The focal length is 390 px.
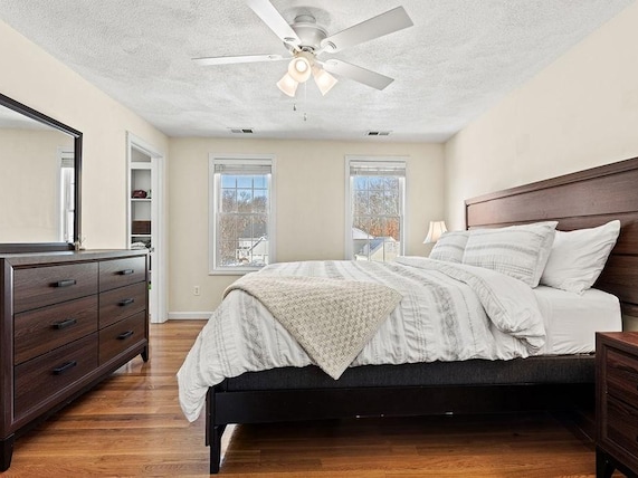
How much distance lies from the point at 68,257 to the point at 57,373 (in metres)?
0.63

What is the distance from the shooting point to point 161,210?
4.80 m

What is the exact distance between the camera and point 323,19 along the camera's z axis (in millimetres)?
2227

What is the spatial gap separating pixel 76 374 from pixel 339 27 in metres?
2.58

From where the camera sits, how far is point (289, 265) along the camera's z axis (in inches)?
131

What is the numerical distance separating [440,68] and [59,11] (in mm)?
2439

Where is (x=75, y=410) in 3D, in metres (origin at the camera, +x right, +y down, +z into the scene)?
(-1.47, 1.04, 2.40)

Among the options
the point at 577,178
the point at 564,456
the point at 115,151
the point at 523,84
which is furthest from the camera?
the point at 115,151

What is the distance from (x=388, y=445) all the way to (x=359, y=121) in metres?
3.22

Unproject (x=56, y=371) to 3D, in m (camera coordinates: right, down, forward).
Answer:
(-1.41, 0.71, 2.14)

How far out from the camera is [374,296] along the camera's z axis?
1.83 meters

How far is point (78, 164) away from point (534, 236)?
326cm

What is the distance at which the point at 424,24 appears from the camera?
2.25 metres

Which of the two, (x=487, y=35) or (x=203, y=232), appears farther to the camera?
(x=203, y=232)

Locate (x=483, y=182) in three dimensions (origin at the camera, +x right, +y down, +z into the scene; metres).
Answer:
(1.67, -0.57, 3.87)

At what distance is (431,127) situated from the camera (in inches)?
172

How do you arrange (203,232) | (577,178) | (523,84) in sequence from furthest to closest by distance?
(203,232) → (523,84) → (577,178)

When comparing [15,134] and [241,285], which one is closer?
[241,285]

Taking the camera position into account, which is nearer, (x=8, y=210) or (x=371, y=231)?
(x=8, y=210)

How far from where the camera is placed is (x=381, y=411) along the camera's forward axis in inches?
71.4

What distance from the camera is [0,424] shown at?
70.6 inches

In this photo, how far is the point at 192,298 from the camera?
5.06 meters

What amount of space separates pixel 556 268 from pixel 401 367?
112 centimetres
